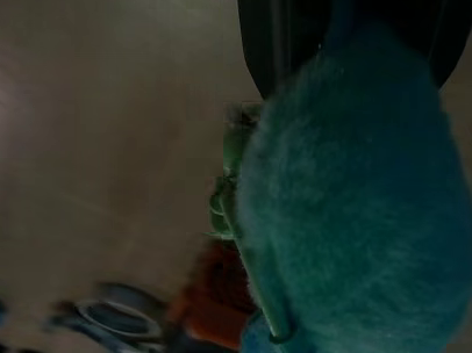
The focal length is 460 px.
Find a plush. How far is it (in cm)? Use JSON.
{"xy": [356, 213], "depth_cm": 6.3}
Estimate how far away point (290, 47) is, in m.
0.07
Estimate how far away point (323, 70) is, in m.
0.07
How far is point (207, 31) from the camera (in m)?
0.21
